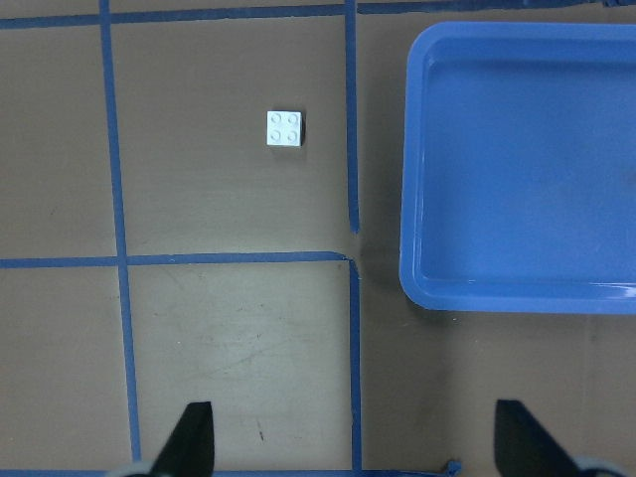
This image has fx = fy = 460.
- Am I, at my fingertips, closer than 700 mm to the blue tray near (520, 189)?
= Yes
